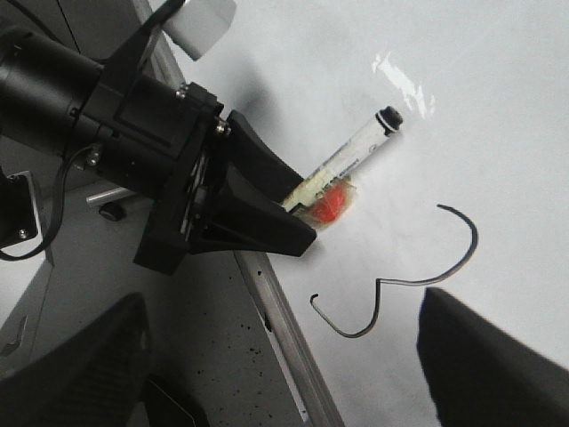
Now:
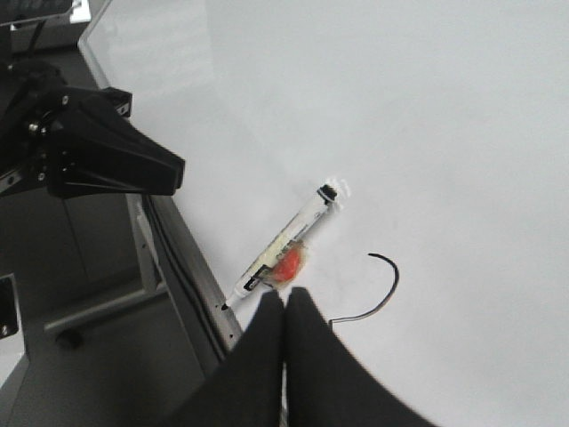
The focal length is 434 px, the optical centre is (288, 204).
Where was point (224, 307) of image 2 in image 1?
hidden
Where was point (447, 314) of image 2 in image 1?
[540, 302]
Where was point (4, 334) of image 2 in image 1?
[23, 237]
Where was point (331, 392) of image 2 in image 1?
on the gripper
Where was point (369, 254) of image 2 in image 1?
[438, 206]
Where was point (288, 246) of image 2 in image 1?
[331, 184]
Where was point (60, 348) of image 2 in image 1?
[104, 219]
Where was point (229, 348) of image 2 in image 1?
[257, 288]
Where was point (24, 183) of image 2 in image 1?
moved
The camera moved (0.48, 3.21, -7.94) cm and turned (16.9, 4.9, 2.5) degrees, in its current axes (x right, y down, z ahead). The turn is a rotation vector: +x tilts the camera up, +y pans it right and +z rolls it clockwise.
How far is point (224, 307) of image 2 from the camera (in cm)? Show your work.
In image 1: hidden, so can't triangulate
Depth ≈ 36.6 cm
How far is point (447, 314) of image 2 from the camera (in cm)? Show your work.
In image 1: (540, 302)
Lens distortion: small
With the camera's turn undone = (540, 302) rotated by (-16.9, -4.9, -2.5) degrees = (525, 430)
Shift in y = 430 − 314 = 116 px
Pixels from centre = 430 − 204 = 226 px
Depth = (focal length × move down − pixels from centre × move ahead) / shift = (434 × 3.21 − 226 × (-7.94)) / 116 = (1393.14 − (-1794.44)) / 116 = 3187.58 / 116 = 27.5 cm
